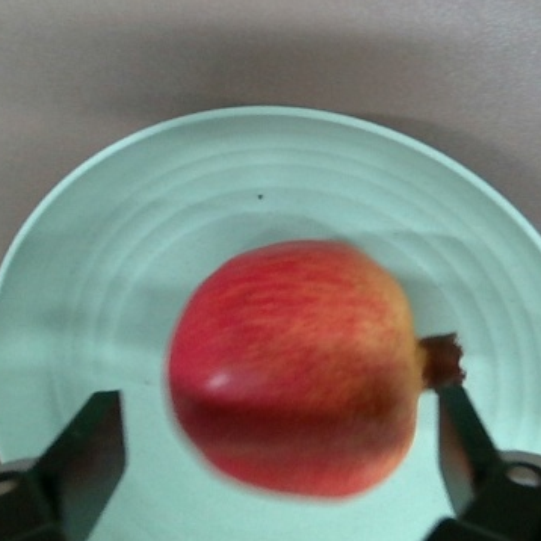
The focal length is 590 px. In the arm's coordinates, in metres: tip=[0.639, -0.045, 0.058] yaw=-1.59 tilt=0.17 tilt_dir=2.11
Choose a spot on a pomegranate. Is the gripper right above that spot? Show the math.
Pomegranate: pixel (295, 364)
Spot straight below the gripper: (282, 420)
Offset right in the image ≈ 0.006 m
Offset up in the image ≈ 0.022 m
Image right, in the arm's axes = (cos(yaw), sin(yaw)) = (cos(-1.59), sin(-1.59)) = (-0.019, -1.000)
Image up, in the arm's axes = (-sin(yaw), cos(yaw)) = (1.000, -0.019)
Move = offset right × image right + offset up × image up = 0.006 × (-0.019, -1.000) + 0.022 × (1.000, -0.019) = (0.022, -0.006) m
New position = tip + move = (0.639, -0.045) + (0.022, -0.006) = (0.661, -0.051) m
Distance to move = √(0.022² + (-0.006)²) = 0.023 m
Lined up (within 0.02 m)? 0.023 ≥ 0.02, so no
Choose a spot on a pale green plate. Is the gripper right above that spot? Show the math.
Pale green plate: pixel (106, 236)
Spot straight below the gripper: (282, 420)
Offset right in the image ≈ -0.076 m
Offset up in the image ≈ 0.039 m
Image right, in the arm's axes = (cos(yaw), sin(yaw)) = (cos(-1.59), sin(-1.59)) = (-0.019, -1.000)
Image up, in the arm's axes = (-sin(yaw), cos(yaw)) = (1.000, -0.019)
Move = offset right × image right + offset up × image up = -0.076 × (-0.019, -1.000) + 0.039 × (1.000, -0.019) = (0.040, 0.075) m
New position = tip + move = (0.639, -0.045) + (0.040, 0.075) = (0.679, 0.030) m
Distance to move = √(0.040² + 0.075²) = 0.085 m
Lined up (within 0.02 m)? 0.085 ≥ 0.02, so no
